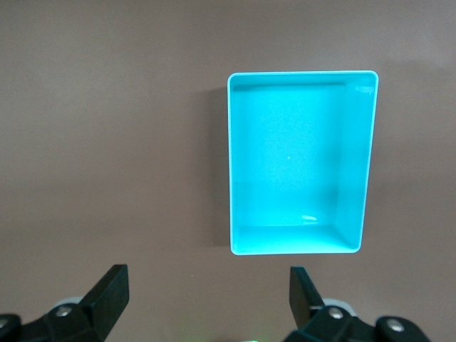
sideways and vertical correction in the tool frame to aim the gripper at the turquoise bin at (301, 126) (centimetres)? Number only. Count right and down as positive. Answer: (15.8, -10.5)
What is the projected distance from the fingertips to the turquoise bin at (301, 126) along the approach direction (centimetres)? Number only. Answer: 39.9
